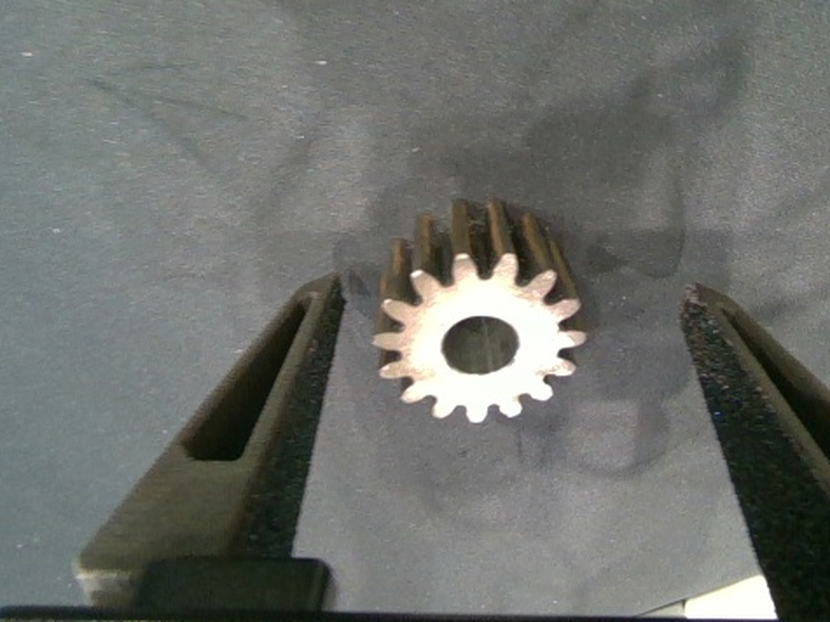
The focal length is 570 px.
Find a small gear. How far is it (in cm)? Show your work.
Position in the image: (477, 324)
Opposite edges: (468, 415), (498, 201)
Apparent size = sqrt((498 - 468)^2 + (415 - 201)^2) = 216 px
Real size: about 4.7 cm
Depth = focal length * real size / apparent size = 570 * 4.7 / 216 = 12.4 cm
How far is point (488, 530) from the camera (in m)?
0.189
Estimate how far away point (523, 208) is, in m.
0.124
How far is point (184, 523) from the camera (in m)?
0.066
